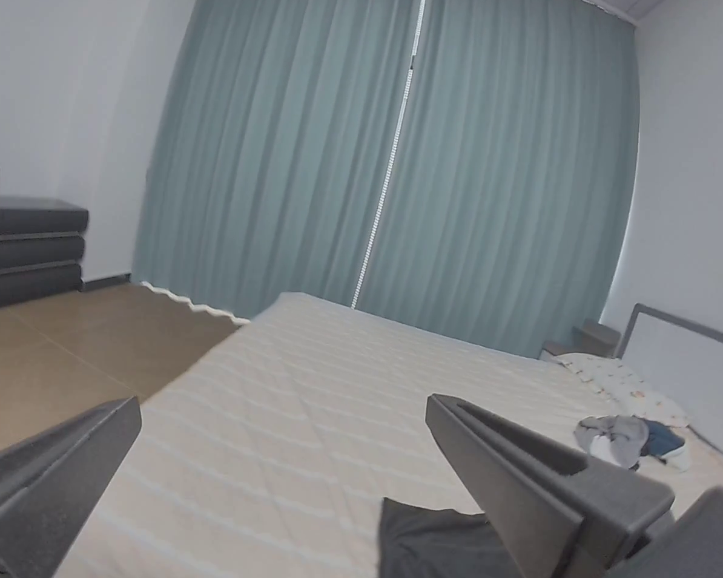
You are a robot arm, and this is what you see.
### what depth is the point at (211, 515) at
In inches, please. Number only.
13.8

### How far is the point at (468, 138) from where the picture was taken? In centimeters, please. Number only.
178.6

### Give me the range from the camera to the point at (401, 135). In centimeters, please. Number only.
177.8

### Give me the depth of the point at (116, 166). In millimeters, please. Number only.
1481

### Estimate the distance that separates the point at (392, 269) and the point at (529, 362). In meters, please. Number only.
0.923

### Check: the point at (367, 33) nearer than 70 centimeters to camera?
no

